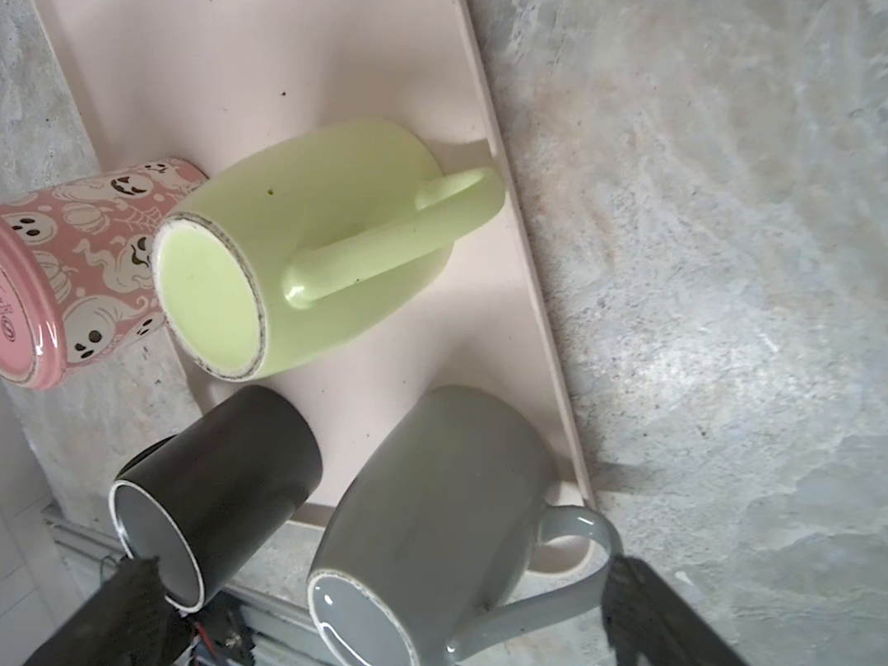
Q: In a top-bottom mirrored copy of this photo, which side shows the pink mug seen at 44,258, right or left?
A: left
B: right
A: A
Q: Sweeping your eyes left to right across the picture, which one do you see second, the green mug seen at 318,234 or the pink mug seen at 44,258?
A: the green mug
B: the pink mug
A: A
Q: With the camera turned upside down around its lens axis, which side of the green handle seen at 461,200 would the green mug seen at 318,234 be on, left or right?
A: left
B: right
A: B
